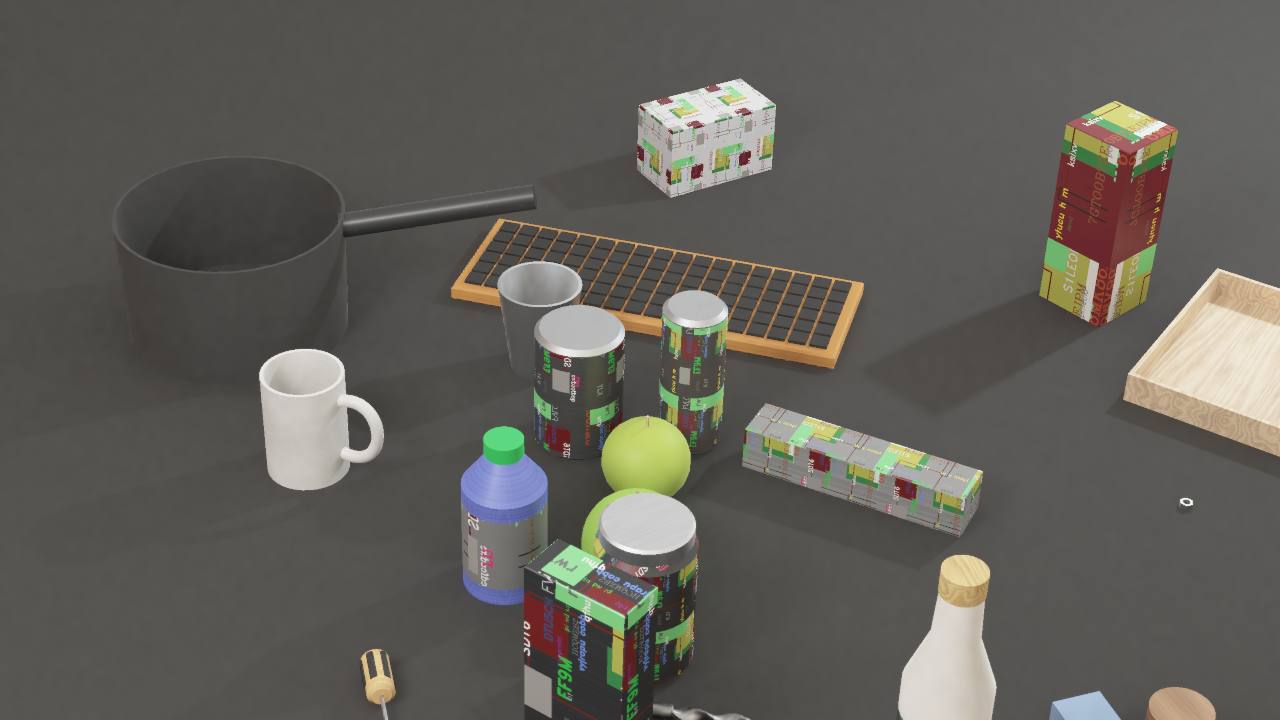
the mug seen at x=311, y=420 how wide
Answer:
Around 0.3 ft
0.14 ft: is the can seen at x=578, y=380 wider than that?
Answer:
Yes
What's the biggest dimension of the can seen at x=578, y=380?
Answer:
Around 0.4 ft
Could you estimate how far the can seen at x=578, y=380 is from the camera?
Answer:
Around 5.7 ft
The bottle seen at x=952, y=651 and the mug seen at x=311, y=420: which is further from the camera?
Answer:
The mug
